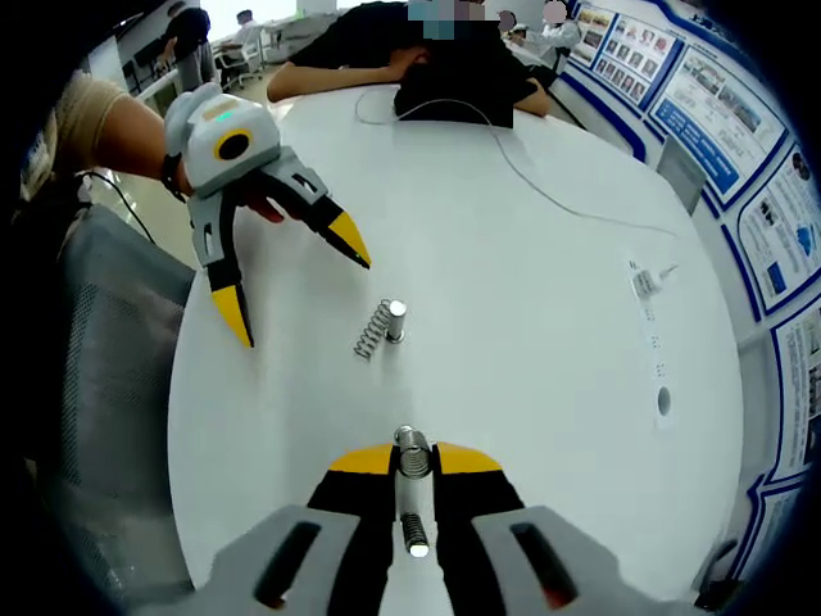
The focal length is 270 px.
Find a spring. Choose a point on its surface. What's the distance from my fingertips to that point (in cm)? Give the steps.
Where the fingertips would meet: pixel (423, 440), depth ≈ 12.5 cm
Spring: pixel (375, 330), depth ≈ 23.0 cm
Ahead = object depth − fingertip depth = 23.0 − 12.5 = 10.5 cm
Right of the fingertips ≈ -3.9 cm
Down from the fingertips ≈ -5.0 cm
Distance = √(ahead² + right² + down²) = √(10.5² + (-3.9)² + (-5.0)²) = 12.3 cm
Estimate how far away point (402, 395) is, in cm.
21.3
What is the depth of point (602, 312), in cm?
27.3
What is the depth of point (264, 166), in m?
0.168
